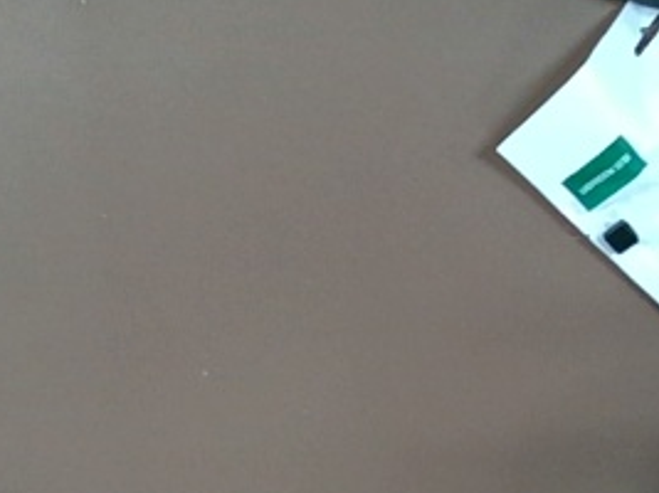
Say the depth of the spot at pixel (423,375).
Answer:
56.3 centimeters
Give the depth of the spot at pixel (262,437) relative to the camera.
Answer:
56.4 centimeters
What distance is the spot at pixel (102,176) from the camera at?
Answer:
54.0 centimeters
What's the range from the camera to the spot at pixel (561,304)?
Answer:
56.1 centimeters
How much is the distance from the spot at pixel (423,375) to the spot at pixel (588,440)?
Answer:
11.0 centimeters
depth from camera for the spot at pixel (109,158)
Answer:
53.9 centimeters
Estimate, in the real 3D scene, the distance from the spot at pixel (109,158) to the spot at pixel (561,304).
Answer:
27.1 centimeters
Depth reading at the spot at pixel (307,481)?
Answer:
56.9 centimeters
